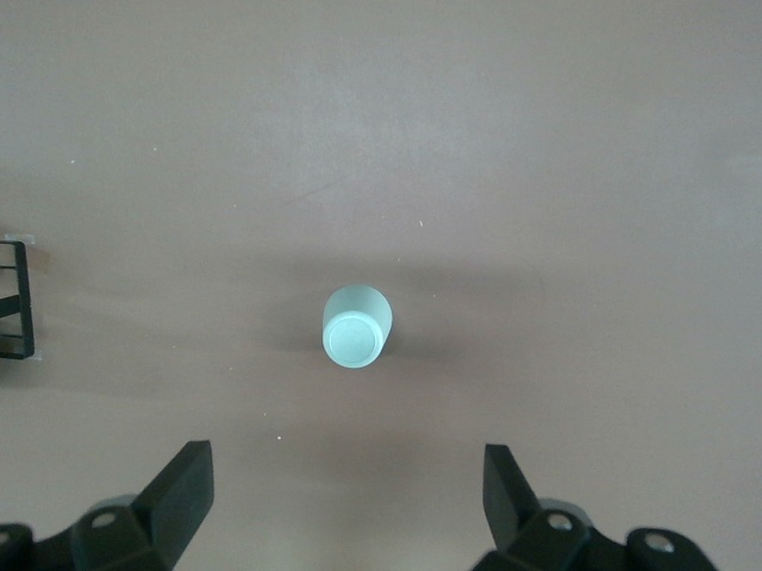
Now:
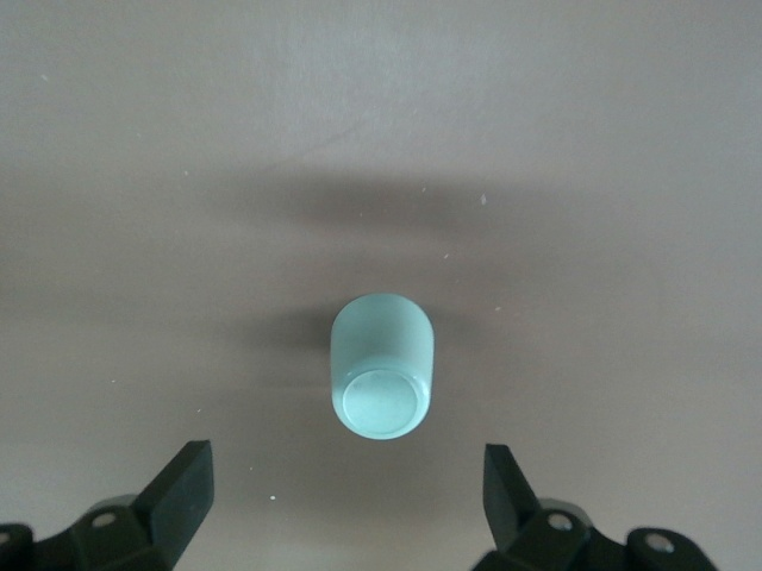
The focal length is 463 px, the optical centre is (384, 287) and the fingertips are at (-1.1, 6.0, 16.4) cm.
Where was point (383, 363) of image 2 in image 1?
[354, 314]
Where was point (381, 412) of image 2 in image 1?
[352, 347]
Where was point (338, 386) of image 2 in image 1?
[326, 329]
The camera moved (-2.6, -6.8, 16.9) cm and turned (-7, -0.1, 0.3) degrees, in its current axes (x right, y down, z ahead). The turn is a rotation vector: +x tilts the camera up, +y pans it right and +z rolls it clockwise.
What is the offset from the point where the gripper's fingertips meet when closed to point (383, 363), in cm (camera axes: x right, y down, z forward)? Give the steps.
Match in image 1: (354, 314)
Lens distortion: small
With the camera's turn undone = (354, 314) rotated by (7, 0.1, -0.3) degrees = (355, 258)
Parallax in y = 258 - 363 = -105 px
Pixels from centre = 258 - 287 = -29 px
Depth = (focal length × move down - pixels from centre × move ahead) / parallax = (463 × (-6.8) - (-29) × 16.9) / (-105) = (-3148.4 - (-490.1)) / (-105) = -2658.3 / (-105) = 25.3 cm
Right of the camera = (x - centre x) × depth / focal length = (383 - 384) × 25.3 / 463 = -0.1 cm
Down from the camera = (y - centre y) × depth / focal length = (363 - 287) × 25.3 / 463 = 4.2 cm
Offset = (right, down, depth) - fingertips = (-0.1, 4.2, 25.3) - (-1.1, 6.0, 16.4) = (1.0, -1.8, 8.9) cm
Between the fingers? no
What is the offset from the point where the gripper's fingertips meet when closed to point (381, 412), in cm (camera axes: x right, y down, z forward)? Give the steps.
Match in image 1: (352, 347)
Lens distortion: small
With the camera's turn undone = (352, 347) rotated by (7, 0.1, -0.3) degrees = (353, 290)
Parallax in y = 290 - 412 = -122 px
Pixels from centre = 290 - 287 = 3 px
Depth = (focal length × move down - pixels from centre × move ahead) / parallax = (463 × (-6.8) - 3 × 16.9) / (-122) = (-3148.4 - 50.7) / (-122) = -3199.1 / (-122) = 26.2 cm
Right of the camera = (x - centre x) × depth / focal length = (381 - 384) × 26.2 / 463 = -0.2 cm
Down from the camera = (y - centre y) × depth / focal length = (412 - 287) × 26.2 / 463 = 7.1 cm
Offset = (right, down, depth) - fingertips = (-0.2, 7.1, 26.2) - (-1.1, 6.0, 16.4) = (0.9, 1.1, 9.8) cm
Between the fingers? no
